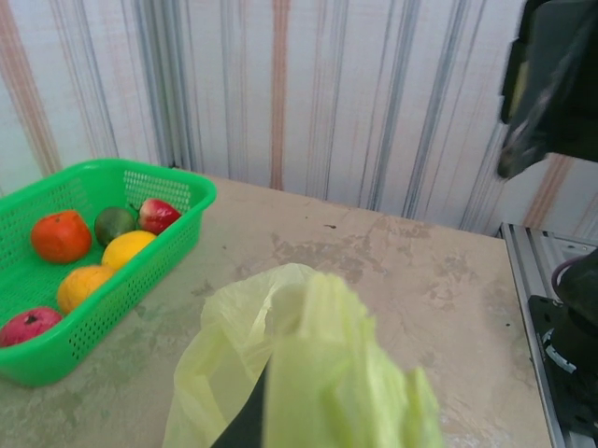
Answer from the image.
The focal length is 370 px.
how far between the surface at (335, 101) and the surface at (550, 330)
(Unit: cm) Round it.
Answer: distance from the surface at (335, 101) to the surface at (550, 330) is roughly 51cm
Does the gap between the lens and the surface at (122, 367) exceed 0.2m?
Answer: yes
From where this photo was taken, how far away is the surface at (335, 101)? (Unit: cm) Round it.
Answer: The surface at (335, 101) is at a depth of 70cm.
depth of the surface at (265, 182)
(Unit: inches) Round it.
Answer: The surface at (265, 182) sits 33in from the camera.
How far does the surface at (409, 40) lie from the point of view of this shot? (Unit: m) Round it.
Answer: The range from the camera to the surface at (409, 40) is 0.61m.
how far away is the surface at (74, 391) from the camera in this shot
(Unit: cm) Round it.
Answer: Relative to the camera, the surface at (74, 391) sits at a depth of 38cm.
